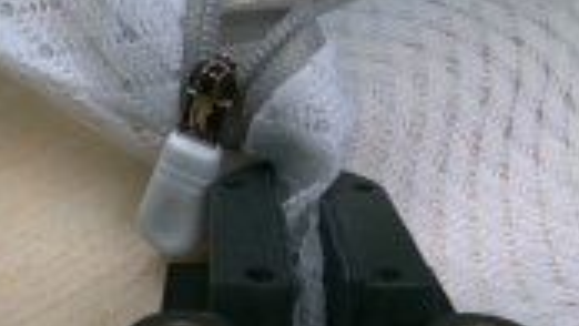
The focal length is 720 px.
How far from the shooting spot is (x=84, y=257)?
108 millimetres

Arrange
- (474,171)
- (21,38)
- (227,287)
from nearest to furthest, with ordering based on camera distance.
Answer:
(227,287), (21,38), (474,171)

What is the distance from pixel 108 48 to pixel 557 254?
7.2cm

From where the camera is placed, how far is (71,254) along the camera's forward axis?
108 mm

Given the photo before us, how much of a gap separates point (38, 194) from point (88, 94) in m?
0.023

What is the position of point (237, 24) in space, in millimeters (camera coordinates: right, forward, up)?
(-9, 121, 22)

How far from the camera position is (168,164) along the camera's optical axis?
0.318ft

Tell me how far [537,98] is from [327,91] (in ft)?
0.146

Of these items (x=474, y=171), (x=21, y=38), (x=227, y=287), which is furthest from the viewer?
(x=474, y=171)

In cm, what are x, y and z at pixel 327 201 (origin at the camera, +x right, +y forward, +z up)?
(0.5, 9.9, -0.5)

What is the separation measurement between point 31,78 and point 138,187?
0.079 ft

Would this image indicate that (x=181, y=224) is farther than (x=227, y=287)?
Yes

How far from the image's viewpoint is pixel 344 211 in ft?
0.312

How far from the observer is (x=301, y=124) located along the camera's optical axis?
0.103m

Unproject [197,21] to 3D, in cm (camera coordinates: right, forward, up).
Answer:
(-1.3, 10.1, 1.9)

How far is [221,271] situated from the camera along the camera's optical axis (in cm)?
7.9

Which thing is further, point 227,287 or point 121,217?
point 121,217

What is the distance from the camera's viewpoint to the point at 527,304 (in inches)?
4.04

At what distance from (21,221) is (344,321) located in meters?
0.058

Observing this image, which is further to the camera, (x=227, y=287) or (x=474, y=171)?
(x=474, y=171)

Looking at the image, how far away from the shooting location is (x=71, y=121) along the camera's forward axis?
0.119 metres

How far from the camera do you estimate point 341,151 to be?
106mm

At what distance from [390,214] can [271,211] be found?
1.6cm
